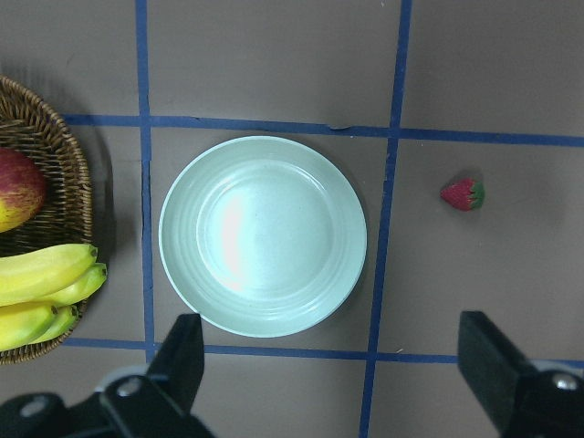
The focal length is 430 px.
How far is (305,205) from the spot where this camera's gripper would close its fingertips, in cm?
26.3

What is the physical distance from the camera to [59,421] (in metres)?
0.093

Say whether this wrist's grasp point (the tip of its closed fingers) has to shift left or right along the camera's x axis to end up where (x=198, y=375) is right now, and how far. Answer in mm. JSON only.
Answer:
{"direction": "left", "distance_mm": 44}

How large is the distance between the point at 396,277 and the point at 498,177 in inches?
5.57

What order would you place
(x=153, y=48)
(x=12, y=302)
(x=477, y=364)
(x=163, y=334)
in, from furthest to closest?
1. (x=163, y=334)
2. (x=153, y=48)
3. (x=12, y=302)
4. (x=477, y=364)

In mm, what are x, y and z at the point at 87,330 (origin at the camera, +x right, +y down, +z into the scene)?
(-227, 121, 455)

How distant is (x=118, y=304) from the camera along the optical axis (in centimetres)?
44.8

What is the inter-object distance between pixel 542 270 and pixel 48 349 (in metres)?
0.504

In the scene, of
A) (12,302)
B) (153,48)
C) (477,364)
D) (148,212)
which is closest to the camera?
(477,364)

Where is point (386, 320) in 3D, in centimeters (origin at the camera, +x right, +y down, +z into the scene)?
(9.2, 10.9, 45.2)

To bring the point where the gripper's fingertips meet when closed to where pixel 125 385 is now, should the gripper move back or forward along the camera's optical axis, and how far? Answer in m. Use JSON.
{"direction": "back", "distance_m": 0.061}

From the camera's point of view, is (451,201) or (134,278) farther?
(134,278)

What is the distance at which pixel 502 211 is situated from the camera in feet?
1.400

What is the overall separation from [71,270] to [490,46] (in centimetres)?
41.5

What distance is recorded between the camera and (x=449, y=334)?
17.95 inches

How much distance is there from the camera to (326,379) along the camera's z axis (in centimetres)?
46.7

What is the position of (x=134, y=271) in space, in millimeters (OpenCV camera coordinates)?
(-170, 55, 440)

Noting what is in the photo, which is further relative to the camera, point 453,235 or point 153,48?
point 453,235

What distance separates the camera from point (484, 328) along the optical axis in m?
0.128

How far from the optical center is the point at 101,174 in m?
0.419

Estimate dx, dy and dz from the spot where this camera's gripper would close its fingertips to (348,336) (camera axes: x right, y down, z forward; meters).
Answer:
(0.041, 0.088, 0.297)

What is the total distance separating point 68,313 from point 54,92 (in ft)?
0.680

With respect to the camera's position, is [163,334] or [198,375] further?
[163,334]

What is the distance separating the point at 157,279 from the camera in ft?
1.450

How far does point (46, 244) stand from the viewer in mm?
429

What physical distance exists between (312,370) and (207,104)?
29.8 centimetres

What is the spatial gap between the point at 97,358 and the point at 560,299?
499 mm
